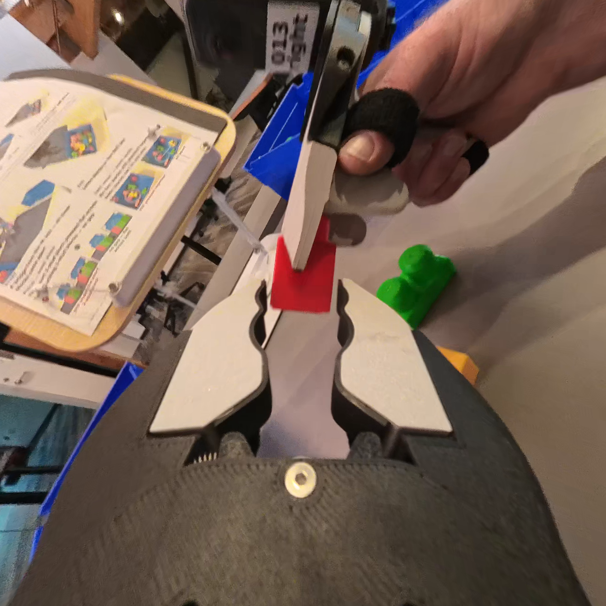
Please report the distance between the lens and the surface at 347,242. A rough figure will do. Tell me briefly. Answer: Looks like 7 in.
distance camera the printed instruction sheet at 98,183
A rough figure will do. Tell me briefly. Answer: It's 12 in away.
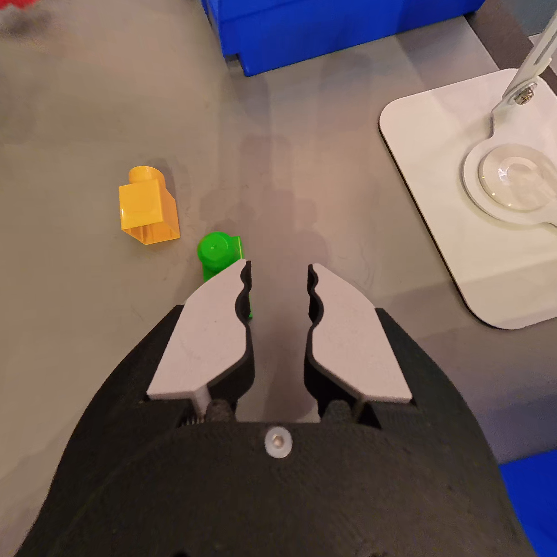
Please report the distance between the lens and the yellow block at 146,208. A rough figure will do. Tell me briefly. Answer: Looks like 7 in.
distance camera the surface at 153,220
A rough figure will do. Tell me briefly. Answer: It's 7 in away.
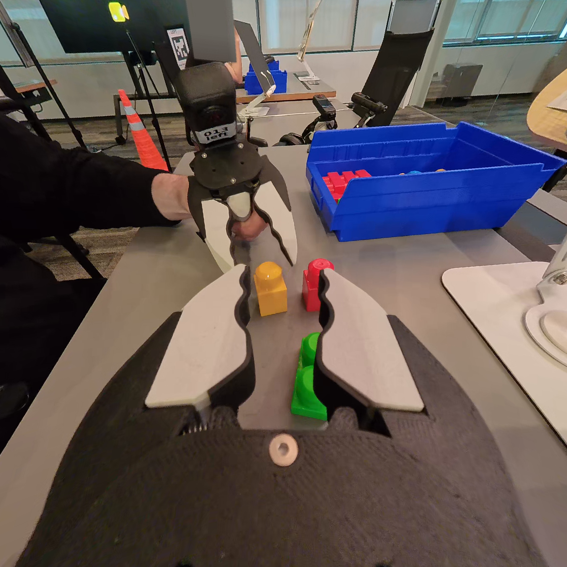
Please report the distance between the lens and the surface at 426,340. A rough figure will do. Tell me briefly. Answer: Looks like 10 in.
distance camera the surface at 397,70
A rough figure will do. Tell me briefly. Answer: It's 41 in away.
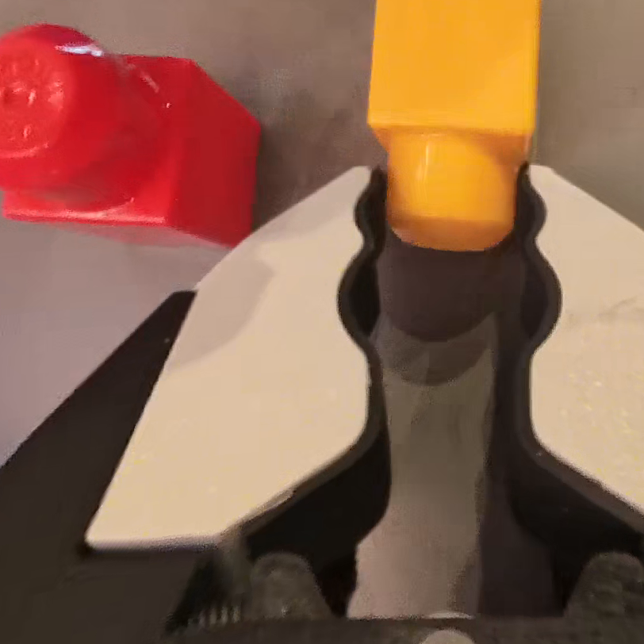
Please report the distance between the lens and the surface at 11,402. A rough figure will do. Tell me briefly. Answer: Looks like 7 in.
distance camera the surface at 187,176
A rough figure will do. Tell me briefly. Answer: It's 5 in away.
